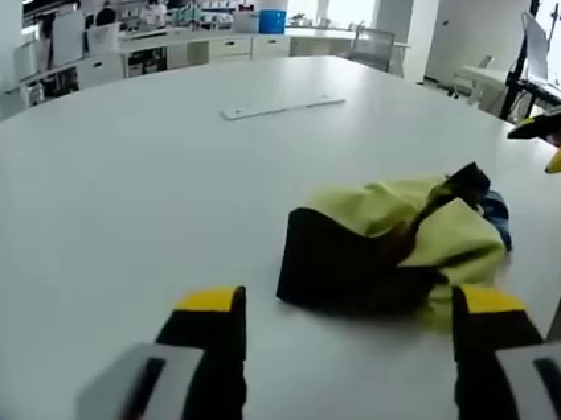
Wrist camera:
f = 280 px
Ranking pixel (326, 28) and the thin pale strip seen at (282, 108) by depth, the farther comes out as pixel (326, 28).
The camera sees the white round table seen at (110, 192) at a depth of 0.333 metres.
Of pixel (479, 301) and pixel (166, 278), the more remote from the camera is pixel (166, 278).
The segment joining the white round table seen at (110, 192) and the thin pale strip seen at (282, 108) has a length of 0.380 metres.
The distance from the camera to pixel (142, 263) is 0.250 metres.
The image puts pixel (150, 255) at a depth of 0.258 metres.
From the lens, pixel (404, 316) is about 0.207 metres away.
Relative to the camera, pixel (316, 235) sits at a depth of 0.227 metres.
